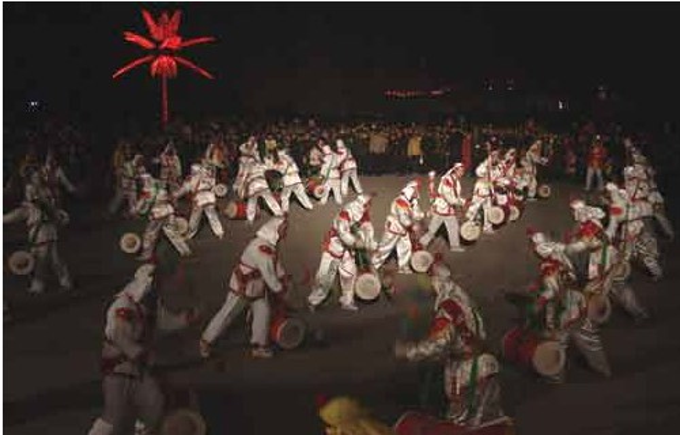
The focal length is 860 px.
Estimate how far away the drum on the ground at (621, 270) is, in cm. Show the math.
Edges: (621, 260), (621, 281)
Physical size ≈ 24.1 cm
Size in the image = 281 - 260 = 21 px
Depth = focal length × physical size / size in the image = 860 × 24.1 / 21 = 987.0 cm
